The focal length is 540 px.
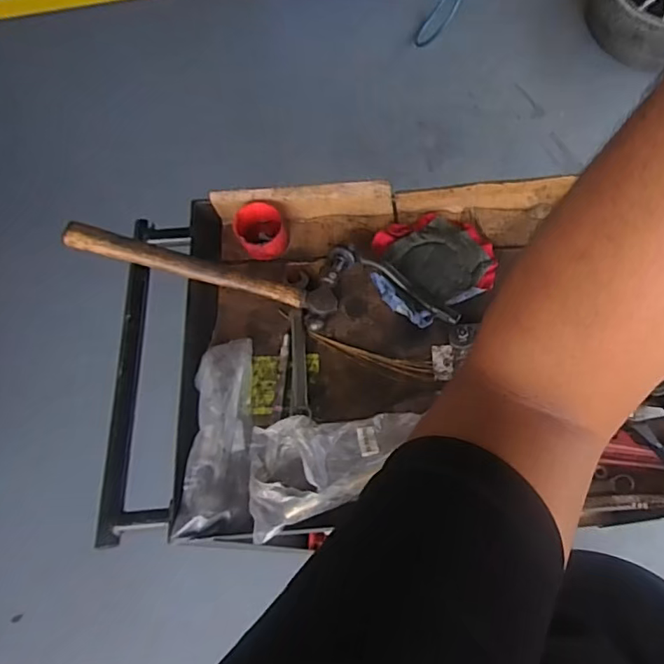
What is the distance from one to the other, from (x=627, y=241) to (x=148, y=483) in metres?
0.717

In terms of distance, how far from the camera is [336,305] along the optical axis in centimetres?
76.5

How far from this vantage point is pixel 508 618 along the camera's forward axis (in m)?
0.187

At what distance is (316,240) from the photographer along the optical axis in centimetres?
83.7

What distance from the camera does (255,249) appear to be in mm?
793

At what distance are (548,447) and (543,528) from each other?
35 millimetres

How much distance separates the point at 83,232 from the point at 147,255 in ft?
0.257

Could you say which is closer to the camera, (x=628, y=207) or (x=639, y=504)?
(x=628, y=207)

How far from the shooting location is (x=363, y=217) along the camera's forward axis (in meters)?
0.830

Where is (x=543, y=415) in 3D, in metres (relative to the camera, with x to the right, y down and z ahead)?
(0.097, 0.038, 0.230)

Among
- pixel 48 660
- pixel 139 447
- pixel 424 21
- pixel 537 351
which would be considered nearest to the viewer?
pixel 537 351

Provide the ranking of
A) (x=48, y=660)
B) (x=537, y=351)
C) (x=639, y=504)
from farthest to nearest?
(x=48, y=660)
(x=639, y=504)
(x=537, y=351)

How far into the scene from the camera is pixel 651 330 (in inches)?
8.00

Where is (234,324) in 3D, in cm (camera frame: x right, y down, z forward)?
(-12.4, -0.7, 78.1)

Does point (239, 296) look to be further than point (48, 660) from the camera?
No

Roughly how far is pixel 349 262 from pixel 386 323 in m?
0.100

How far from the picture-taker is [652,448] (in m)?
0.599

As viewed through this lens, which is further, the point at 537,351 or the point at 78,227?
the point at 78,227

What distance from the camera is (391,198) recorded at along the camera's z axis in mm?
791

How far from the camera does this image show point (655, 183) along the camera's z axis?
186 mm

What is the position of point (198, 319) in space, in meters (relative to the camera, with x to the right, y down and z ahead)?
(-0.169, -0.014, 0.780)

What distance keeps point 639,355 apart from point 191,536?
1.896ft

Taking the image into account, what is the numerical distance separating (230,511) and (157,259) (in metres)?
0.342
